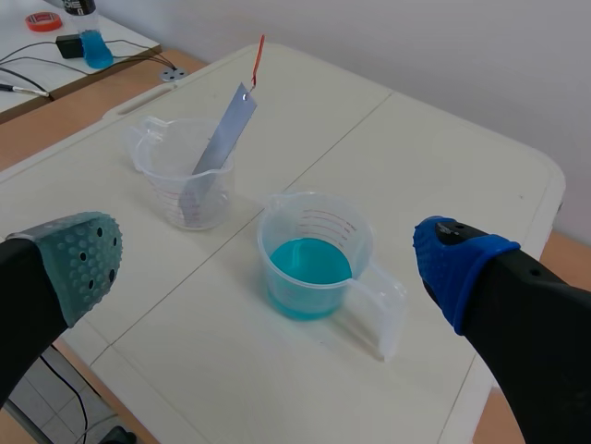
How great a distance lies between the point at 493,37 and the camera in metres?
0.572

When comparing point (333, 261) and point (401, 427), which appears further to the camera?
point (333, 261)

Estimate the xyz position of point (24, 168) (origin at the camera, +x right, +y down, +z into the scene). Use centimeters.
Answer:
(-32.8, -6.0, 42.3)

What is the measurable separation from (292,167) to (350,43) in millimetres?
406

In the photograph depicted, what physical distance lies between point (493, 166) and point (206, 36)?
0.796m

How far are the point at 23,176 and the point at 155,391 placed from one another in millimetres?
309

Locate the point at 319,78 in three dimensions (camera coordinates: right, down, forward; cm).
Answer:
(3.0, -23.3, 59.5)

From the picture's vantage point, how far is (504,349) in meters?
0.079

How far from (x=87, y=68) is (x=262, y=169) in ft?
2.512

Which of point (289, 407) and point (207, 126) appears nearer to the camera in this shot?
point (289, 407)

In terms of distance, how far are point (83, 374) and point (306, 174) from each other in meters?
0.307

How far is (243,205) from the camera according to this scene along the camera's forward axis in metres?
0.415

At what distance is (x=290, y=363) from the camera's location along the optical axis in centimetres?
30.6

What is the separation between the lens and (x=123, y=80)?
0.929 metres

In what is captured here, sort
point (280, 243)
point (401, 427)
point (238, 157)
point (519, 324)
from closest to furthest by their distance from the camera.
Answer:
point (519, 324) → point (401, 427) → point (280, 243) → point (238, 157)

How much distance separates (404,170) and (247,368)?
12.21 inches

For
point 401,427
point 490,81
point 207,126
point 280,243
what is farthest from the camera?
point 490,81

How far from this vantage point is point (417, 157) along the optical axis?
0.488 m

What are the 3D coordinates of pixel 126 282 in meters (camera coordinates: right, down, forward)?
(-0.166, 0.060, 0.343)

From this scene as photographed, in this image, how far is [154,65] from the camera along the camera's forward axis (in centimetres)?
98.1

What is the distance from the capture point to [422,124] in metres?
0.535

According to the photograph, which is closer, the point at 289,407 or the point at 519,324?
the point at 519,324

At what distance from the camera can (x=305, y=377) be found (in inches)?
11.79
